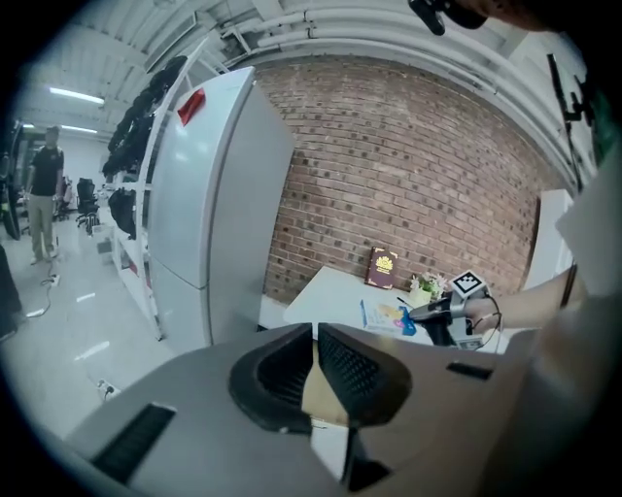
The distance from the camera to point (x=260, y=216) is 739 millimetres.
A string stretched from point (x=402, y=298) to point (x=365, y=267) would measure 290 millimetres.
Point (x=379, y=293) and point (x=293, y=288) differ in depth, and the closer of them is point (x=379, y=293).
